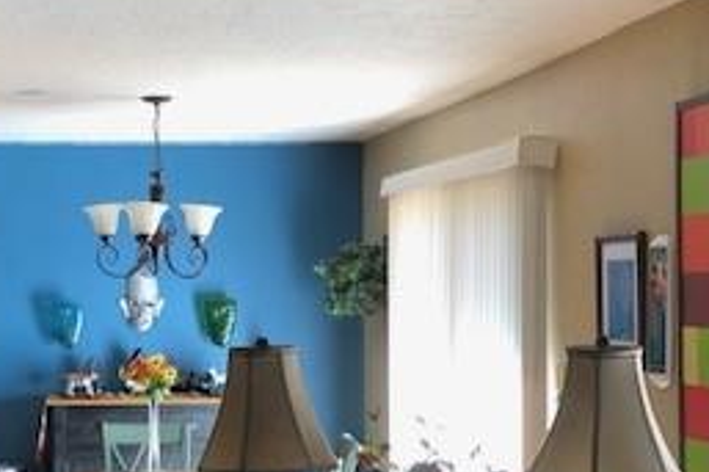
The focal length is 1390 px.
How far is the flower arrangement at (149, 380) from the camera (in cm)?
703.5
